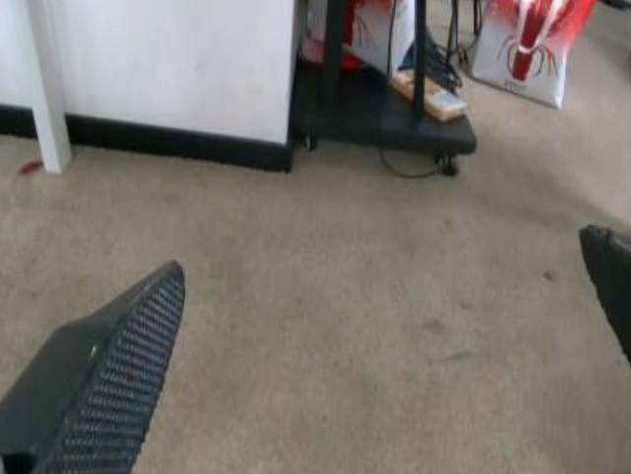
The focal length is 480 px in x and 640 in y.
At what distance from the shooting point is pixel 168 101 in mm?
936

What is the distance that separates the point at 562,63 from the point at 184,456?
1.323 meters

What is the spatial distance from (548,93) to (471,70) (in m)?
0.238

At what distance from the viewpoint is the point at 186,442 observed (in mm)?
578

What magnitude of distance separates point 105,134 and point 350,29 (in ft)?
1.866

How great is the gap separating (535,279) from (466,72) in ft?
2.667

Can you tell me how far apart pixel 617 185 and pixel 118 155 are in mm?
1167

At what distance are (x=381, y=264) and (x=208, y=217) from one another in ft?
1.034

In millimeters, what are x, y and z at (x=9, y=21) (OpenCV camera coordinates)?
(-550, -292, 875)

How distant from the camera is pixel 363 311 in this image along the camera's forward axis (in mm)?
757

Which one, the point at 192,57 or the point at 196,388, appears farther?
the point at 192,57

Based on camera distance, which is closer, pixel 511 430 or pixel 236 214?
pixel 511 430

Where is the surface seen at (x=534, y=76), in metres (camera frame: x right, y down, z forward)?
(0.670, -0.364, 1.398)

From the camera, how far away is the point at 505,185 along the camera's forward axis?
1.072m

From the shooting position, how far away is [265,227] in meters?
0.869

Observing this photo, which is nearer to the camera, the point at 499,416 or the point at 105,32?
the point at 499,416

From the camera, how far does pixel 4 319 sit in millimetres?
676

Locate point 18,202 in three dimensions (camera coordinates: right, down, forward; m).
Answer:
(-0.508, -0.044, 0.840)

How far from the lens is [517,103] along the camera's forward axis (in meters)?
1.418

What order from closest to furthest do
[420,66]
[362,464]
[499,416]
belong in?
[362,464] < [499,416] < [420,66]

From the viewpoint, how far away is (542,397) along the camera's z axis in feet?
2.232

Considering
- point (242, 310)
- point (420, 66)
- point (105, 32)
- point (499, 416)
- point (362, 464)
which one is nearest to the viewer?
point (362, 464)

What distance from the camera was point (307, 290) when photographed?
774 millimetres
